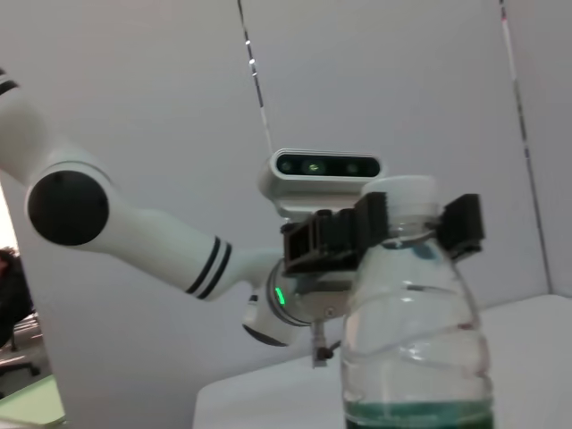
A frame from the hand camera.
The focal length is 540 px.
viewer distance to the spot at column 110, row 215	444 mm
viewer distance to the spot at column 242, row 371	874 mm
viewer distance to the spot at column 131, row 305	842 mm
